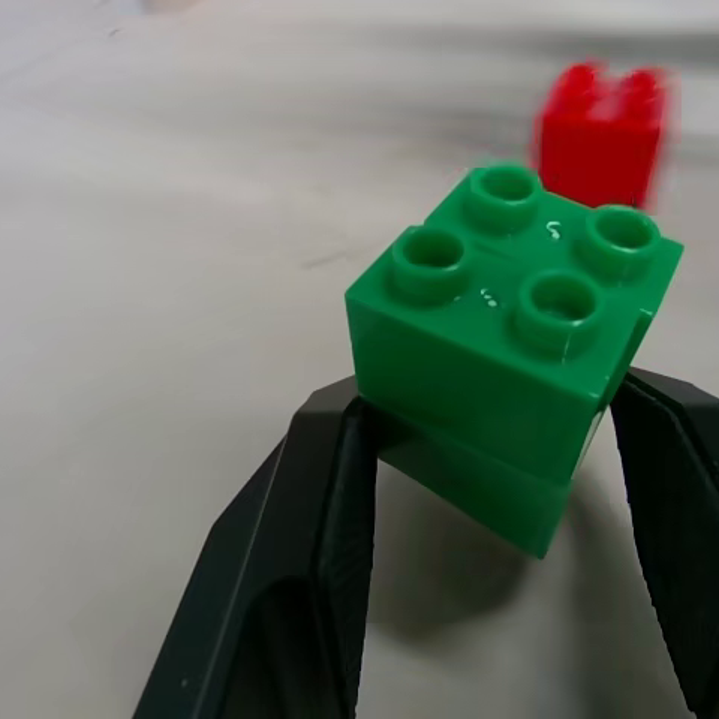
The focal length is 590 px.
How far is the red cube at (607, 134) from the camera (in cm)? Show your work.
Real size ≈ 3.1 cm
Edges: (538, 125), (660, 142)
Size in the image = sqrt((660 - 538)^2 + (142 - 125)^2) = 123 px
Distance = focal length * real size / size in the image = 590 * 3.1 / 123 = 14.9 cm
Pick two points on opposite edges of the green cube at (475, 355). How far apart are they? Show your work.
Real size ≈ 4.7 cm
Edges: (419, 479), (551, 193)
Size in the image = sqrt((551 - 419)^2 + (479 - 193)^2) = 315 px
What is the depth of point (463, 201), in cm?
8.7
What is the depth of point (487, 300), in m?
0.076
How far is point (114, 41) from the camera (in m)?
0.305
